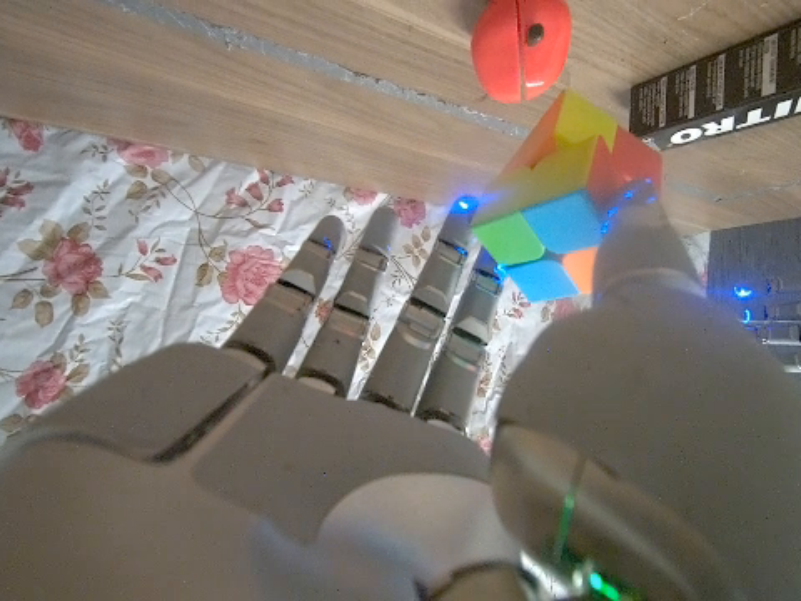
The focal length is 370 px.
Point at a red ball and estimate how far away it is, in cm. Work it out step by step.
Location: (523, 47)
Opposite edges: (471, 51), (568, 51)
Size in the image = 568 - 471 = 97 px
Physical size ≈ 5.7 cm
Depth = focal length * physical size / size in the image = 370 * 5.7 / 97 = 21.7 cm
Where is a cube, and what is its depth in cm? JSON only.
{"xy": [566, 197], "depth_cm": 11.3}
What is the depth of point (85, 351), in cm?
44.2
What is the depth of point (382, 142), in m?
0.432
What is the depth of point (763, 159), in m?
0.442
